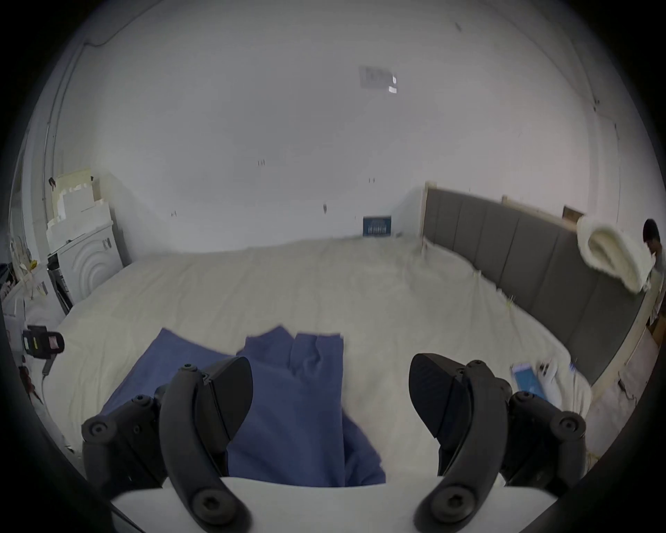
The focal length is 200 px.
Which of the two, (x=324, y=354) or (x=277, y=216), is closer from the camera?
(x=324, y=354)

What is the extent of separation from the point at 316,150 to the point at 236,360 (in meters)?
1.09

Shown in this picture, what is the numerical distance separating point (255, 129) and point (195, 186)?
1.603 feet

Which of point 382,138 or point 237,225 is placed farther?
point 237,225

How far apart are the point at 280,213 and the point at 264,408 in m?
0.98

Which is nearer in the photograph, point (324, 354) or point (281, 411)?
point (281, 411)

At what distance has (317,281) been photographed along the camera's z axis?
0.69 meters

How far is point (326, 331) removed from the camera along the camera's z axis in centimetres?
47.1

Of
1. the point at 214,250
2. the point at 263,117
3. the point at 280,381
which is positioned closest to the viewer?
the point at 280,381

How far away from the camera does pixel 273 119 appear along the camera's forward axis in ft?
2.75

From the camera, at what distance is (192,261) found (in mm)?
922

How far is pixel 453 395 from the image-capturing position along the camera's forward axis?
0.06 m

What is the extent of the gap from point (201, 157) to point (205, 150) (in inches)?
1.72

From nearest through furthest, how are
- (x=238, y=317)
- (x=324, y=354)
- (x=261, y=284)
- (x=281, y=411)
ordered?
1. (x=281, y=411)
2. (x=324, y=354)
3. (x=238, y=317)
4. (x=261, y=284)

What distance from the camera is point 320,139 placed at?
920 mm

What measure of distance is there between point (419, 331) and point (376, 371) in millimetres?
159

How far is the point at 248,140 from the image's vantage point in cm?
87.0

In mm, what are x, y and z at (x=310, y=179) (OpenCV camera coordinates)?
(-128, -481, 1013)

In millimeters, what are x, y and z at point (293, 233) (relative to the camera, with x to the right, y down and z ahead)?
(-233, -197, 1127)

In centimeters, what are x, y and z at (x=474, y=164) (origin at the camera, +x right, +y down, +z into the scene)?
(97.7, -71.2, 102.4)

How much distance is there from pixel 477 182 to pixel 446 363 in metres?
1.54

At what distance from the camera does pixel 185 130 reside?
76.2 centimetres

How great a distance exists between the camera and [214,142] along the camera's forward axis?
838 millimetres
